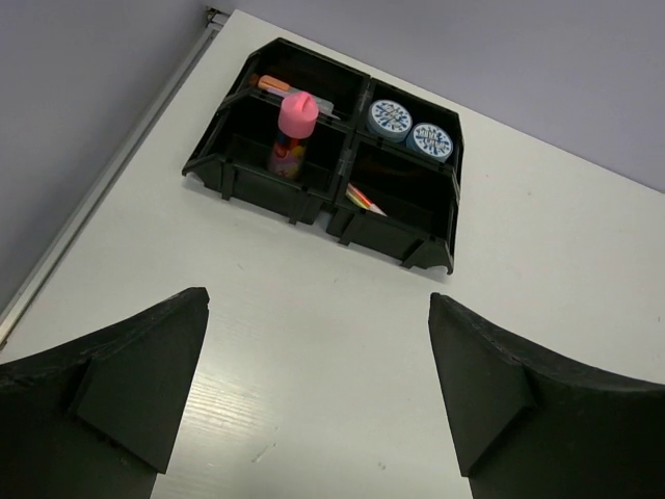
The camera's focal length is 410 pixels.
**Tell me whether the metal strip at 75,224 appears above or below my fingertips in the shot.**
Above.

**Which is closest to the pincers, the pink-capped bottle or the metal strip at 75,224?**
The pink-capped bottle.

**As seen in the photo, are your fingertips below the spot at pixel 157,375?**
No.

